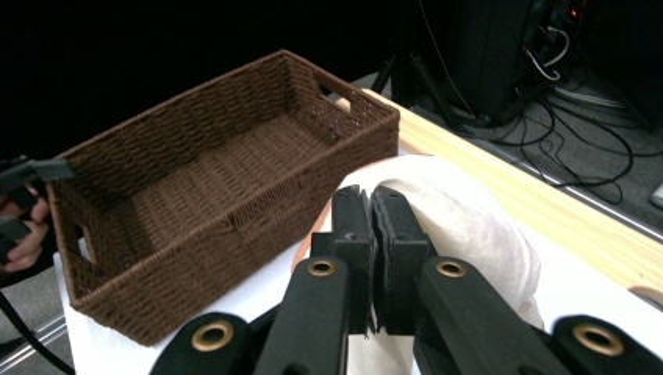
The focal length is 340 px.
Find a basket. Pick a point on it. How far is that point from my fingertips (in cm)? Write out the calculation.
Where the fingertips would meet: pixel (357, 207), depth ≈ 11.2 cm
Basket: pixel (200, 188), depth ≈ 53.5 cm
Ahead = object depth - fingertip depth = 53.5 - 11.2 = 42.3 cm
Right of the fingertips ≈ -21.4 cm
Down from the fingertips ≈ -0.5 cm
Total distance = sqrt(ahead^2 + right^2 + down^2) = sqrt(42.3^2 + (-21.4)^2 + (-0.5)^2) = 47.4 cm
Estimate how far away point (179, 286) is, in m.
0.352
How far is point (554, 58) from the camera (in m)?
1.354
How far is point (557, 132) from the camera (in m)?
1.421
